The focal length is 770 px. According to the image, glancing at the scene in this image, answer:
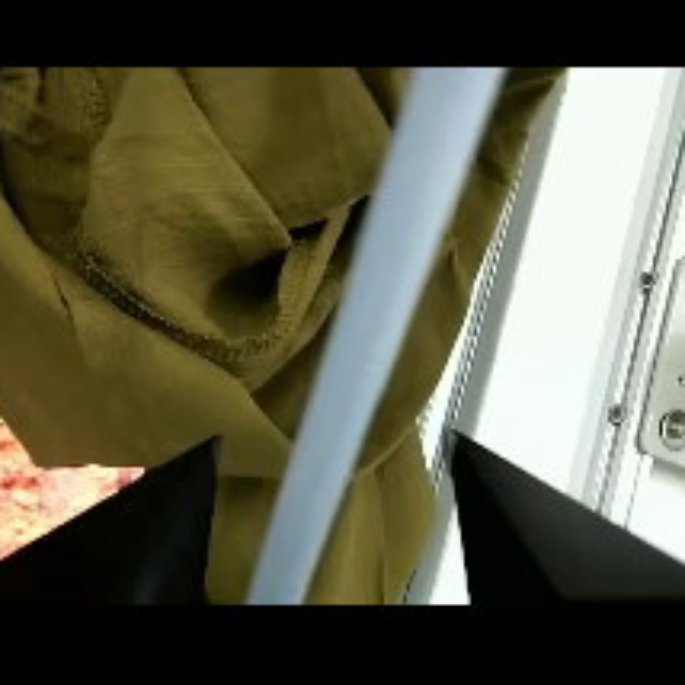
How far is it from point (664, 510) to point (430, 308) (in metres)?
0.195

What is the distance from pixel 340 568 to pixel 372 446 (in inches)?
1.77

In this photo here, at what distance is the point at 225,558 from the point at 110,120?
0.456 ft

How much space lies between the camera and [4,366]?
0.697 feet

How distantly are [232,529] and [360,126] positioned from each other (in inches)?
5.16

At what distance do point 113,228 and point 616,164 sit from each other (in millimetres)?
278

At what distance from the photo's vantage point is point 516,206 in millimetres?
351

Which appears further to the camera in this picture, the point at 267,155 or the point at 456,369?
the point at 456,369

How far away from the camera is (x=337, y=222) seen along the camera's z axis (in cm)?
22.6

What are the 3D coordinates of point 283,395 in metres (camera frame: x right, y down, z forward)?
(-0.021, 0.019, 0.272)

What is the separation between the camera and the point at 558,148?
36.2cm

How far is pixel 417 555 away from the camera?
12.33 inches

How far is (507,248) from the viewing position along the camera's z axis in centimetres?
35.0

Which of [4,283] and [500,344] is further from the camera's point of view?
[500,344]

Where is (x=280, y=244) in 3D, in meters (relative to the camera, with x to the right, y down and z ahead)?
(-0.018, -0.027, 0.216)

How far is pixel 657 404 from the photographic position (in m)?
0.382

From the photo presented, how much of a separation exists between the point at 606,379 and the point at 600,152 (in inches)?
4.33

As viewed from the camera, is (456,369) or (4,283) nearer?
(4,283)

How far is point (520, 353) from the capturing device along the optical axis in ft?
1.160

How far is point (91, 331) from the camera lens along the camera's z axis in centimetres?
18.5

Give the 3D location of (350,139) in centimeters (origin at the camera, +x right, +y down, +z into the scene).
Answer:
(0.2, -5.3, 20.2)
